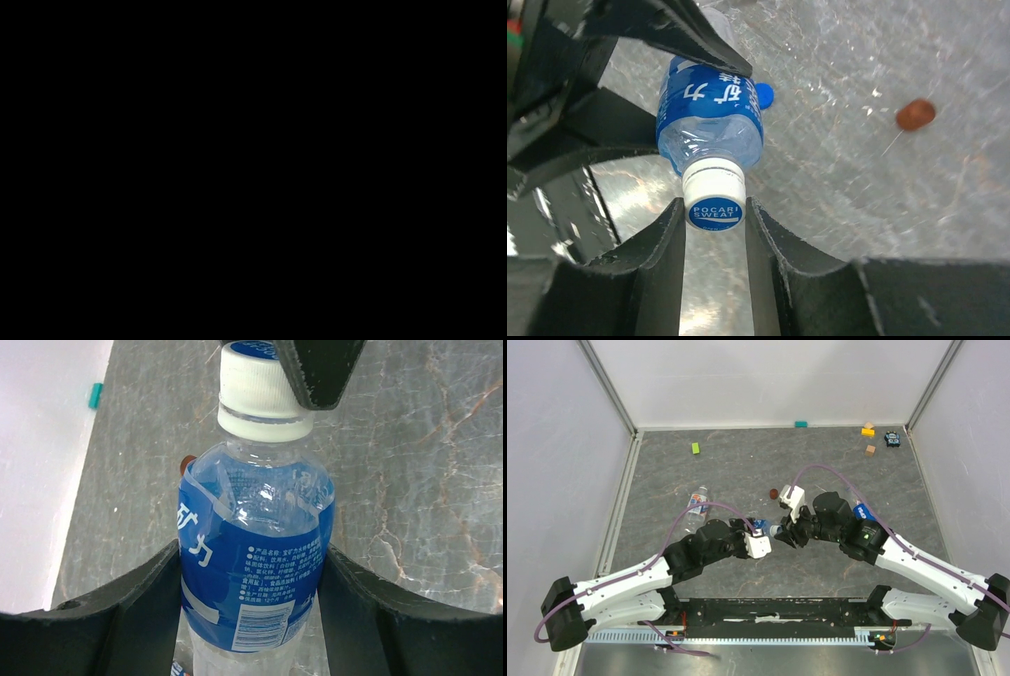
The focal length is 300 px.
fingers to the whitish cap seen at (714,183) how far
0.7 inches
